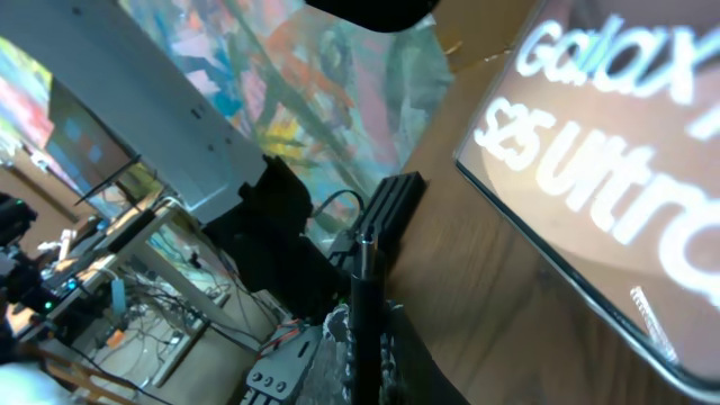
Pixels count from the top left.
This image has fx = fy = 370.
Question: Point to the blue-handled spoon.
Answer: The camera can't see the blue-handled spoon from here.

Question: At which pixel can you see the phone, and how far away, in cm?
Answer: column 595, row 169, 5 centimetres

